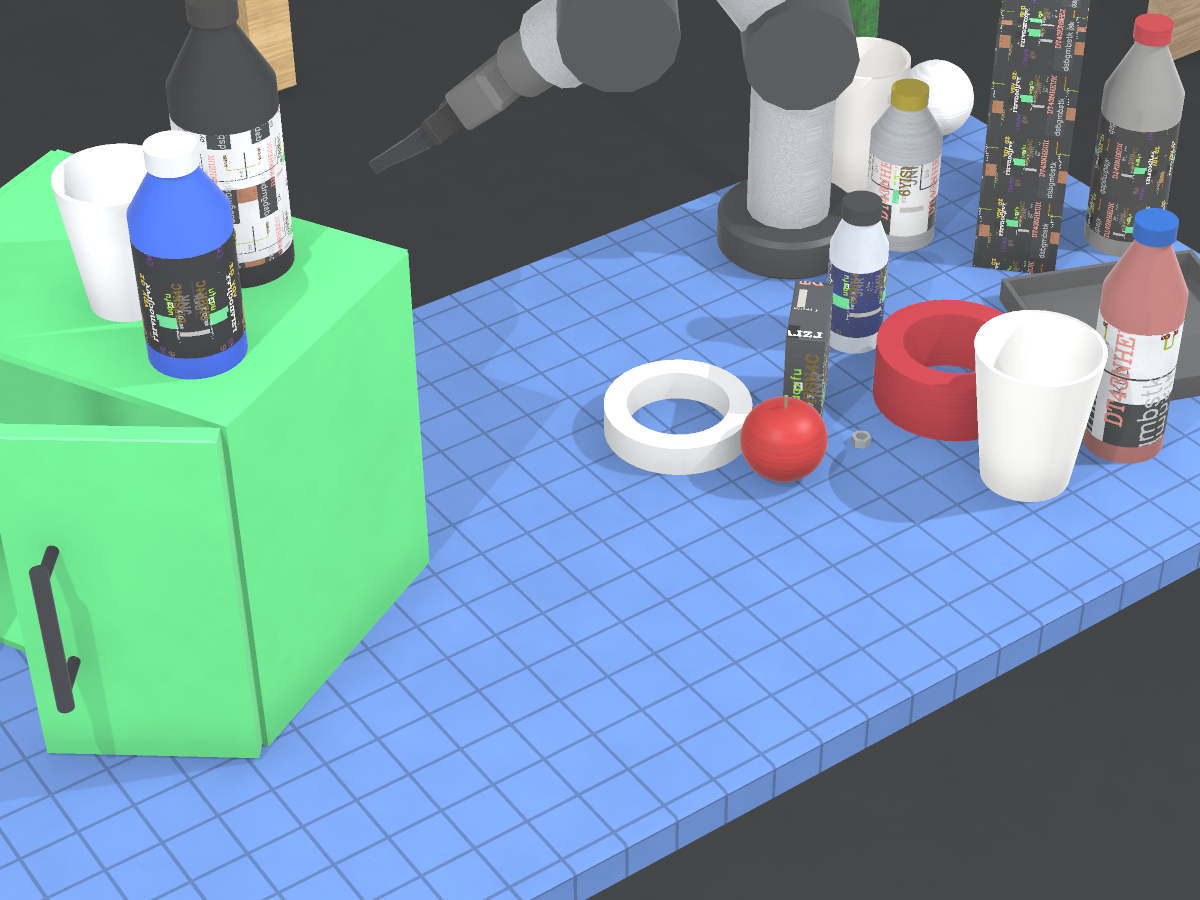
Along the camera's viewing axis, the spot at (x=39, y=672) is 146 centimeters out.
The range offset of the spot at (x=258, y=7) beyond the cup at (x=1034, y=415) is 228 centimeters.
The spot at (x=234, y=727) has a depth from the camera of 148 centimeters.
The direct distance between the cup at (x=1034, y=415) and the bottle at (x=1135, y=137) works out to 35 centimeters.
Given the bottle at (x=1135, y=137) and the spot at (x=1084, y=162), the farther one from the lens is the spot at (x=1084, y=162).
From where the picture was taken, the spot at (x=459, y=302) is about 190 centimeters away.
